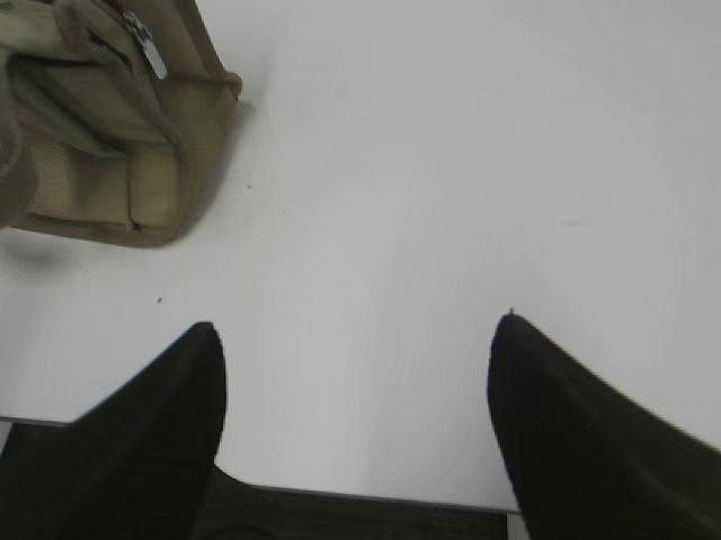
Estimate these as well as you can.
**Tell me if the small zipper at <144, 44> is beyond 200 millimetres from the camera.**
Yes

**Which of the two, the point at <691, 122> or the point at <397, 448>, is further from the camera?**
It's the point at <691, 122>.

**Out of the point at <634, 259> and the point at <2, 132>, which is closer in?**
The point at <2, 132> is the nearer one.

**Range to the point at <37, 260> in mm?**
That's 399 millimetres.

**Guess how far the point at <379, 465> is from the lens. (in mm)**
It's roughly 317 millimetres from the lens.

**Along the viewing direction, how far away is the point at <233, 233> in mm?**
Approximately 400 millimetres.

